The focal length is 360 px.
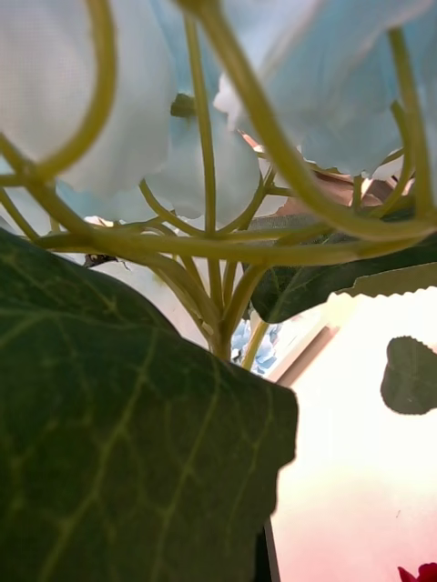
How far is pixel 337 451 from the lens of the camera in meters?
0.44

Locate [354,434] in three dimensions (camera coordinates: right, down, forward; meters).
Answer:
(0.172, 0.174, 0.436)

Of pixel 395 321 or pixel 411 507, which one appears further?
pixel 395 321

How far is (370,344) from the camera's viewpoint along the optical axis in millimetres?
525

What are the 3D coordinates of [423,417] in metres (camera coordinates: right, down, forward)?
(0.224, 0.135, 0.379)

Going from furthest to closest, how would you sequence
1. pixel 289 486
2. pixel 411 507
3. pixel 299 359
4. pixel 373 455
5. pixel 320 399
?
pixel 299 359 > pixel 320 399 > pixel 289 486 > pixel 373 455 > pixel 411 507

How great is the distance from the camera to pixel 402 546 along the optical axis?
1.023 ft

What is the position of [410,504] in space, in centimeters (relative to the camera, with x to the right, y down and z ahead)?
(18.3, 19.8, 33.1)

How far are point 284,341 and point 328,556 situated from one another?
38.9cm

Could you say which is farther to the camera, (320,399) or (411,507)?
(320,399)

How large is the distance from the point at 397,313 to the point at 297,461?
25.7 cm

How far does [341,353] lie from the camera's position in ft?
1.85

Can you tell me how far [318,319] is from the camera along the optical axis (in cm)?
61.3

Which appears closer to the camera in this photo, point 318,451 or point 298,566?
point 298,566

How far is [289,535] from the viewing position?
0.41 m

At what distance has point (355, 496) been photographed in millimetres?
378

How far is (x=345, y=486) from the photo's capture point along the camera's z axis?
396mm

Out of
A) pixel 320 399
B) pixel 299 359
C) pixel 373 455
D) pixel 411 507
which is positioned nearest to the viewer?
pixel 411 507

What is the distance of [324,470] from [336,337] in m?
0.23

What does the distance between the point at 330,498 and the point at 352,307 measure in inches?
12.84

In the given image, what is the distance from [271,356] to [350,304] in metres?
0.17

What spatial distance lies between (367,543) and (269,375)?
29.4 centimetres

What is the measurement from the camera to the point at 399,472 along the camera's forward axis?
0.36 metres
